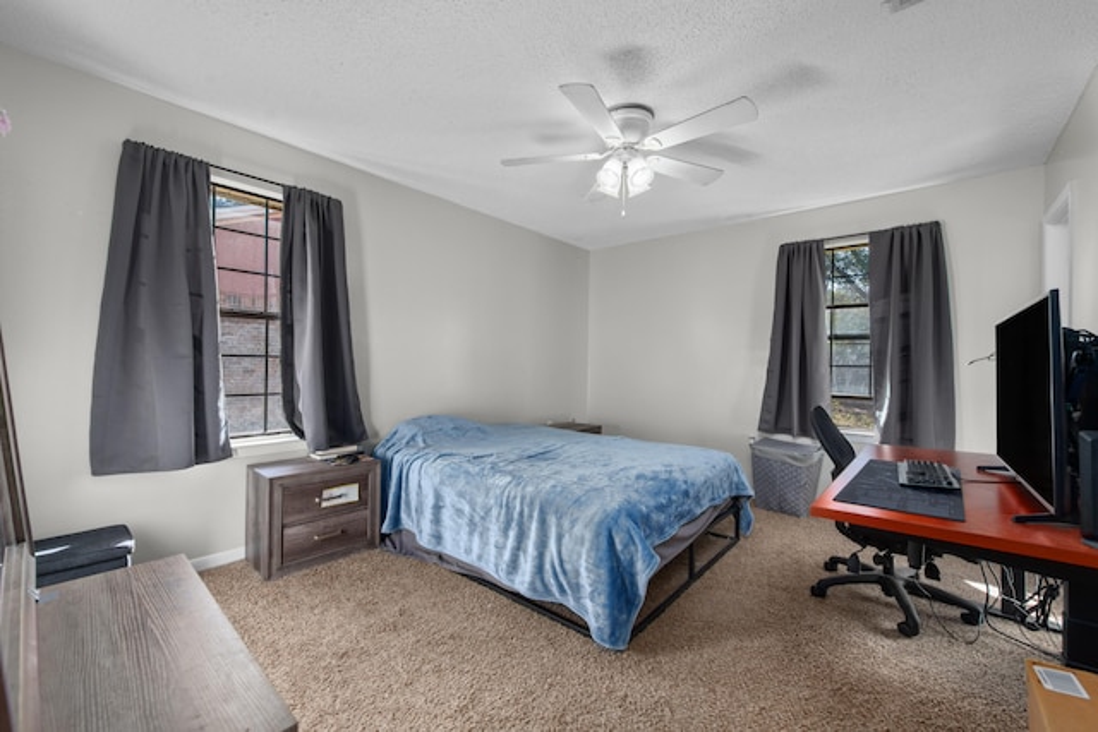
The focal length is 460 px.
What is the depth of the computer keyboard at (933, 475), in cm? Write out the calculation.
Endpoints: (897, 475), (959, 480)
Real size: about 23.5 cm
Size in pixels = sqrt((959 - 897)^2 + (480 - 475)^2) = 62 px
Distance = focal length * real size / size in pixels = 460 * 23.5 / 62 = 174.4 cm
